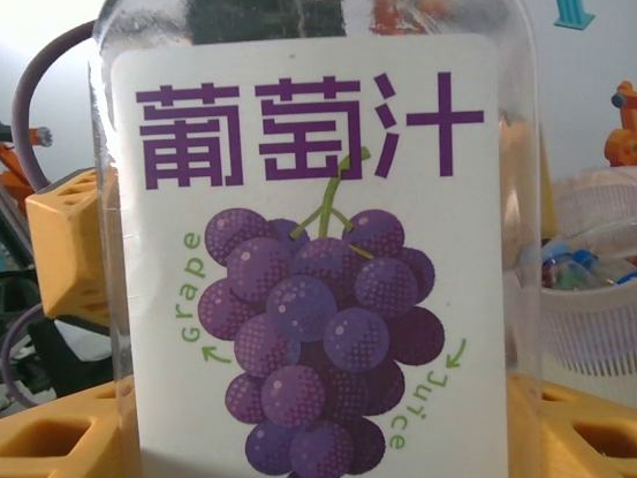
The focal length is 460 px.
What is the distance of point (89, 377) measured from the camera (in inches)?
19.22

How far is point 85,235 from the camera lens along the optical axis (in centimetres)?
10.4

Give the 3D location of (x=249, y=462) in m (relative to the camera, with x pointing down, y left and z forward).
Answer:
(0.030, 0.009, 0.062)

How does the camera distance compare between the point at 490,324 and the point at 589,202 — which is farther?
the point at 589,202

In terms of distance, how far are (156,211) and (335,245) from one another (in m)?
0.024

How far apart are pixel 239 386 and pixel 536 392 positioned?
0.042 metres

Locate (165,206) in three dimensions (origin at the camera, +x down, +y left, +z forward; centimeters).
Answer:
(-0.4, 2.0, 6.1)

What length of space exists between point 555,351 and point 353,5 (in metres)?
0.456

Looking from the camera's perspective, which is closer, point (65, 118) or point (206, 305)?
point (206, 305)

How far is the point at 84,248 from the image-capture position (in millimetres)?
103

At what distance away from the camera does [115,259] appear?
0.205ft

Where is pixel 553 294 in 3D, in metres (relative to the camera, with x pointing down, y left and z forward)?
(0.048, -0.206, 0.390)

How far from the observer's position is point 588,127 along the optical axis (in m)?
0.701

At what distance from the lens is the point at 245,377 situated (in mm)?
62

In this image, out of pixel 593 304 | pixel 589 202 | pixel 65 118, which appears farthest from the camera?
pixel 65 118

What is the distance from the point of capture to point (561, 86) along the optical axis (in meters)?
0.678

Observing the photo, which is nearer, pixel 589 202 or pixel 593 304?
pixel 593 304

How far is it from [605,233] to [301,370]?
25.76 inches

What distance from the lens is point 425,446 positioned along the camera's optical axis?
2.41 inches

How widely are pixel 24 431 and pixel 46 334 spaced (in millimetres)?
455

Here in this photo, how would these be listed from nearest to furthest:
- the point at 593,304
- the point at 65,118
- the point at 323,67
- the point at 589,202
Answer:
the point at 323,67 < the point at 593,304 < the point at 589,202 < the point at 65,118

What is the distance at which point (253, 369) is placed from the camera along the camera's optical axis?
0.062 meters

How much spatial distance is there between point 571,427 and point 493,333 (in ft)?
0.075
